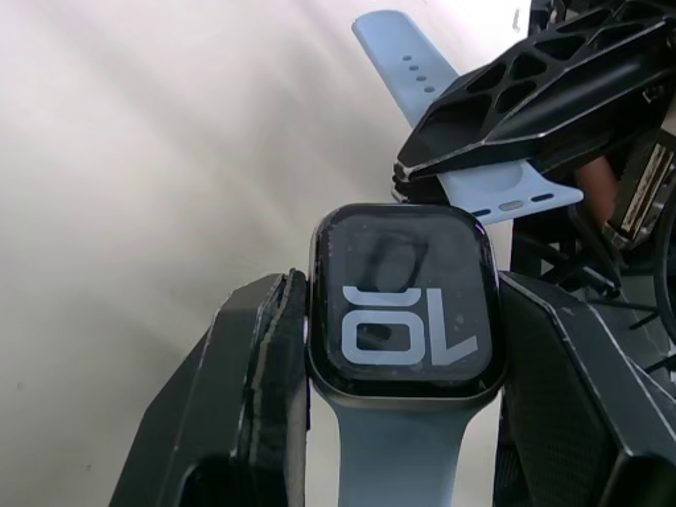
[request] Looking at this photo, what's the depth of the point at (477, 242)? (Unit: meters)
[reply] 0.097 meters
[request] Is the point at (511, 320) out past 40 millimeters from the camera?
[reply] Yes
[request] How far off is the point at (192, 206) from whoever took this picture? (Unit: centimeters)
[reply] 15.1 centimeters
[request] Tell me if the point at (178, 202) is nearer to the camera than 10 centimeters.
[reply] No
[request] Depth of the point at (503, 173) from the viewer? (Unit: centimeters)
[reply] 10.8 centimeters
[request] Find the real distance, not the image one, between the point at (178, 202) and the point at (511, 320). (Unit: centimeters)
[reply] 10.0 centimeters
